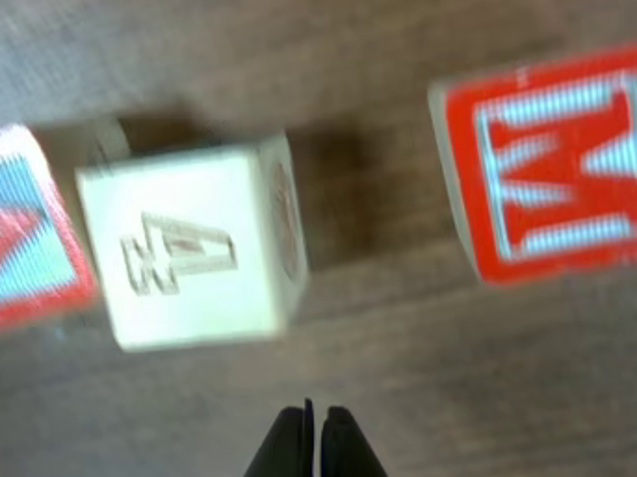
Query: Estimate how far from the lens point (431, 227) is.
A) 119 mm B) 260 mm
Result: A)
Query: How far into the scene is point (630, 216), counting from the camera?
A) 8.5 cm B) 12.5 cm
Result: A)
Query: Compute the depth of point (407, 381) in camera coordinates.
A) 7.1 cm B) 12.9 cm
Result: B)
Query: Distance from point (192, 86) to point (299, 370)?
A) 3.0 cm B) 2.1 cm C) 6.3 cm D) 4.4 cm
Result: C)
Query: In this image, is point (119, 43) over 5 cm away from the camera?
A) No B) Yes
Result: B)
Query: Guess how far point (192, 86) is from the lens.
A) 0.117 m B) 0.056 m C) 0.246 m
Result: A)
